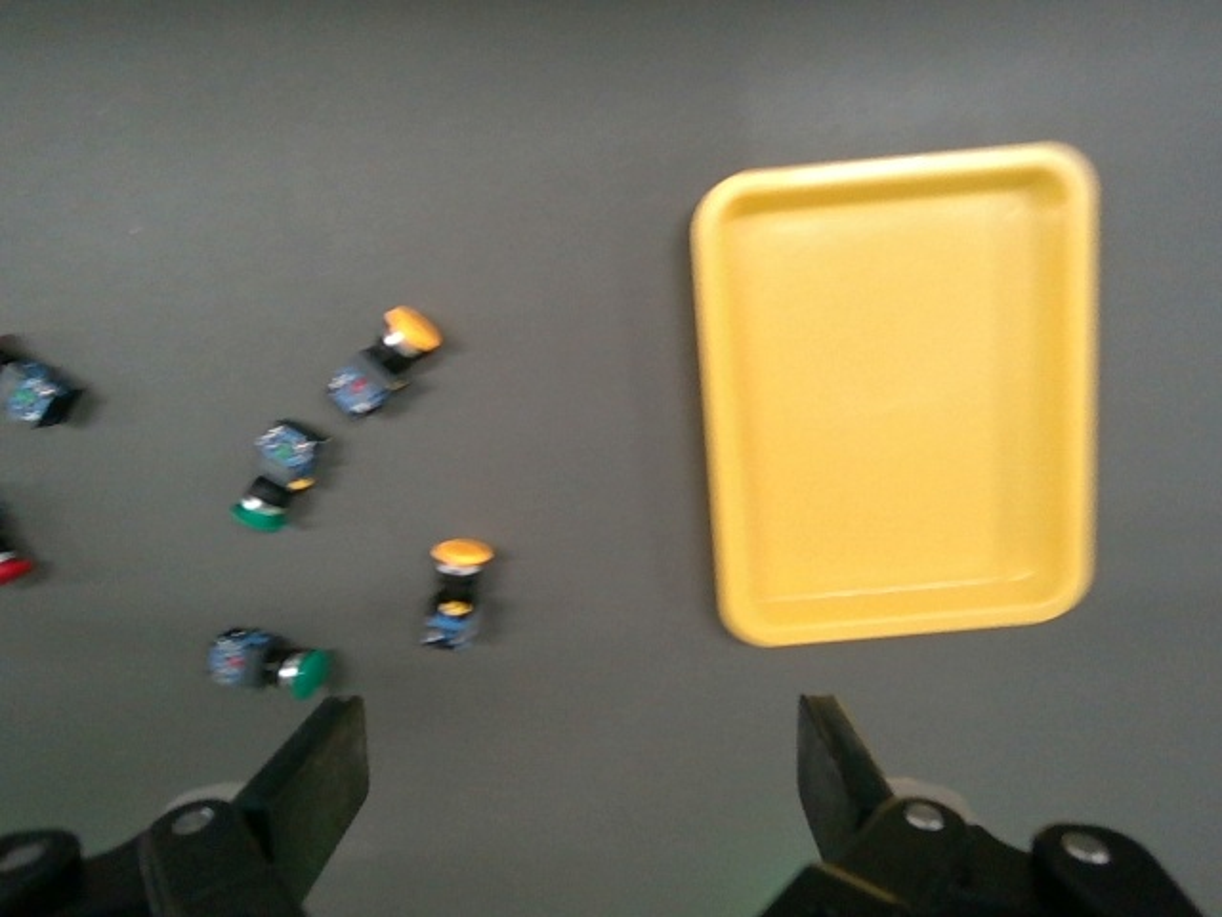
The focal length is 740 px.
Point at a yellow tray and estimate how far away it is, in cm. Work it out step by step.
Location: (898, 306)
Edge pixels: (889, 158), (924, 631)
Apparent span = sqrt((924 - 889)^2 + (631 - 158)^2) = 474 px
Physical span: about 33.2 cm
Distance = focal length * physical span / apparent span = 740 * 33.2 / 474 = 51.8 cm
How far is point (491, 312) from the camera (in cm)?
53.6
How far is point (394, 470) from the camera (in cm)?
55.9
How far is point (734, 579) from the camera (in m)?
0.54
